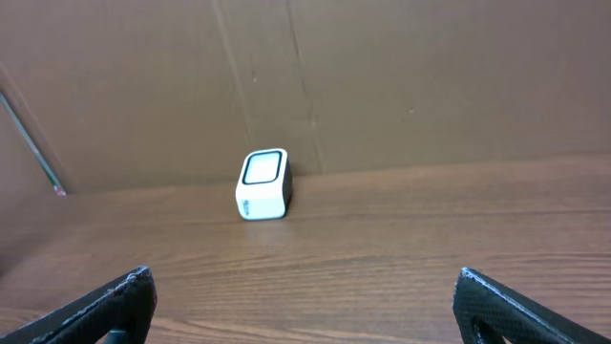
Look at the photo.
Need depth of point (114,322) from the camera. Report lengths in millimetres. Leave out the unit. 77
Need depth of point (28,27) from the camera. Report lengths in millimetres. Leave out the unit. 716
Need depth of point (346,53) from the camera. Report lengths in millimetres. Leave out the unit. 564
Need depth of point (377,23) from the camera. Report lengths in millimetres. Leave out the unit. 527
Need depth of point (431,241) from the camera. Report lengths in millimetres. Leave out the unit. 432
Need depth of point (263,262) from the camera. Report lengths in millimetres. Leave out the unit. 467
